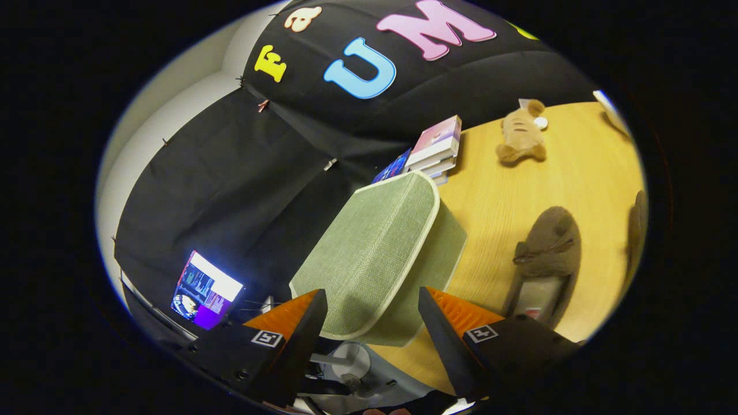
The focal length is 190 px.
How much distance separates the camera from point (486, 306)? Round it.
21 centimeters.
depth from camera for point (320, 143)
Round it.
Approximately 107 centimeters.
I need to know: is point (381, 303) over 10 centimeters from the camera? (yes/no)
Yes
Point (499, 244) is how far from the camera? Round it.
Somewhere near 27 centimeters.
